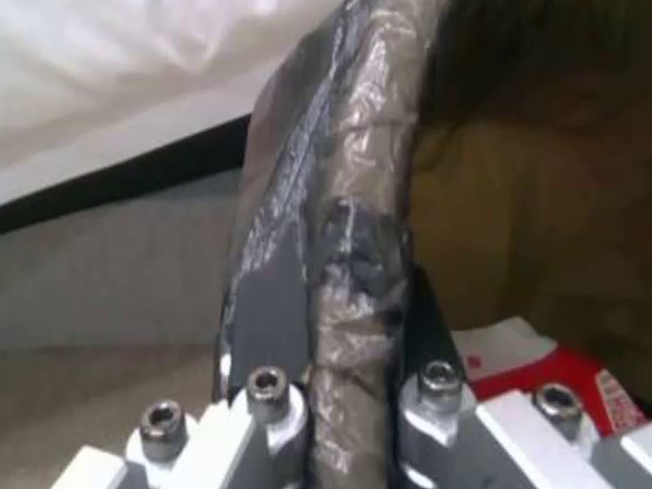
Compare point (124, 131) with point (639, 93): which one is closer to the camera? Return JSON. Answer: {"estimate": "point (639, 93)"}
Assess if point (79, 402) is at a larger distance from the camera than point (604, 176). Return JSON. Answer: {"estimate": true}
At what distance from the camera does point (490, 138) appear in centimetres? Return JSON. Answer: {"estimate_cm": 24.3}
Estimate the distance from the camera to point (464, 224). Answer in centimetres. Return JSON. Answer: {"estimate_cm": 26.5}
What depth would a depth sensor at the camera report for point (589, 135) in centimetres? Return JSON. Answer: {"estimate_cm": 23.7}
